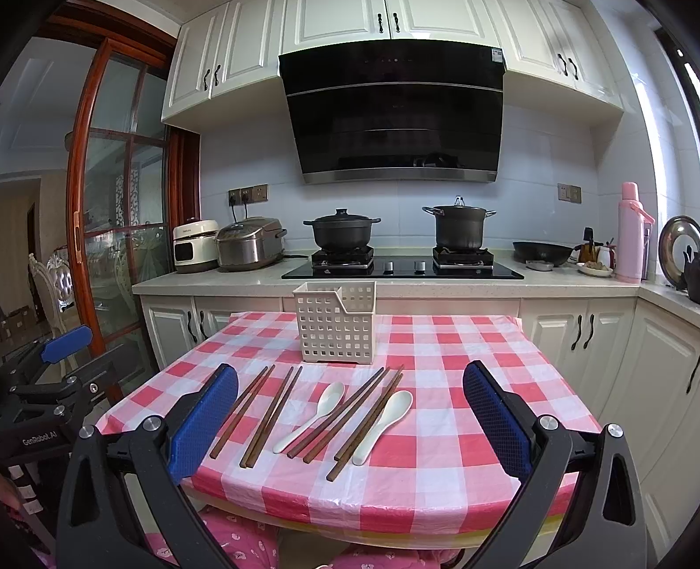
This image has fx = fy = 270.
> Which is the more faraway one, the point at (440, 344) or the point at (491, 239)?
the point at (491, 239)
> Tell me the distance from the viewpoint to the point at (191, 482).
about 9.7 in
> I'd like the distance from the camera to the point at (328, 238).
about 39.5 in
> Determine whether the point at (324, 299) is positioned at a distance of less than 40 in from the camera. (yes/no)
yes
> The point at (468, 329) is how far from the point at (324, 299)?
about 15.3 in
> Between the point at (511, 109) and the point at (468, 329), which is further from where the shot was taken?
the point at (511, 109)
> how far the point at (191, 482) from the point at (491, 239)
about 56.7 in
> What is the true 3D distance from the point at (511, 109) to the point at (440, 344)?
about 52.4 in
